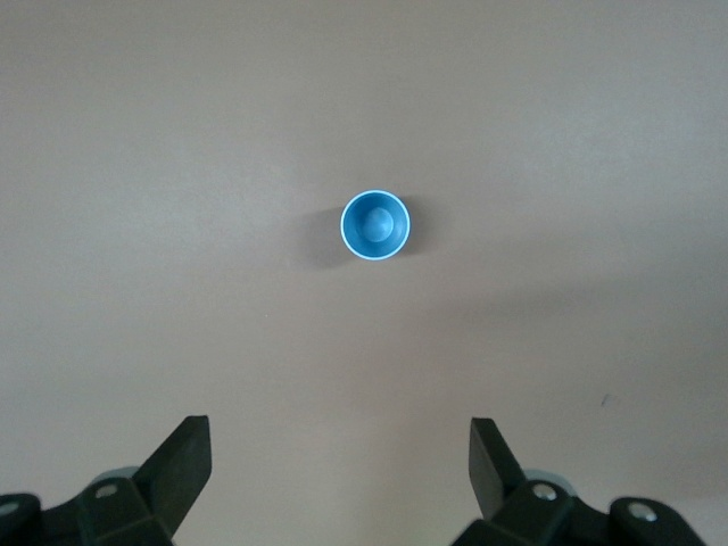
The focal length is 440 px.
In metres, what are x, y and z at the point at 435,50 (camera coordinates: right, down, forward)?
(0.088, -0.295, 0.569)

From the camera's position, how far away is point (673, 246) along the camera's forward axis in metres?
0.601

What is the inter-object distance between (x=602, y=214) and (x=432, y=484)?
452 mm

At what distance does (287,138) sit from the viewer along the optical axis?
1.911 feet

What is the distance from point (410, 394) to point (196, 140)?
1.490ft

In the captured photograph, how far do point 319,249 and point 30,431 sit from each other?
0.499 metres

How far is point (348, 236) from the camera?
537 millimetres

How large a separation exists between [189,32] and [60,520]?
2.019ft

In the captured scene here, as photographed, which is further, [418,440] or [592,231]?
[418,440]

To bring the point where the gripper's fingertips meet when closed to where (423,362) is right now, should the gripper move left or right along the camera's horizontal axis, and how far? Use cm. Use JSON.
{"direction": "right", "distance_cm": 9.0}

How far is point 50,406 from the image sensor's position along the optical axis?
0.629 meters

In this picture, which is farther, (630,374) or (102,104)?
(630,374)

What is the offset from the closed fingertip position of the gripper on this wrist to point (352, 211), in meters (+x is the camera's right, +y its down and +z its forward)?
(-0.009, -0.146, 0.391)

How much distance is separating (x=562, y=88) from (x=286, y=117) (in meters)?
0.366

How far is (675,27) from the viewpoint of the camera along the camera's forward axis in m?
0.566

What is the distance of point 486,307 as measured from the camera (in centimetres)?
61.3

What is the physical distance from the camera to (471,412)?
24.90 inches

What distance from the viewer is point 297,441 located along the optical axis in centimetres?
63.7

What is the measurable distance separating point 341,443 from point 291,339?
0.555ft

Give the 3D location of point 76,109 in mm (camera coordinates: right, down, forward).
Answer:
(-384, -222, 577)

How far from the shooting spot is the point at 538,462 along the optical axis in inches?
25.30

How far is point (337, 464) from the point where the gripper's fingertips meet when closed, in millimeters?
523

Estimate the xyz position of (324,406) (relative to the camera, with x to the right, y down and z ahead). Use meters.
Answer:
(-0.061, 0.184, 0.631)

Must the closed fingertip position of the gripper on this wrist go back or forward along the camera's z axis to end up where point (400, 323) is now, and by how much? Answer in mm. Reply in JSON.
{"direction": "forward", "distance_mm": 451}
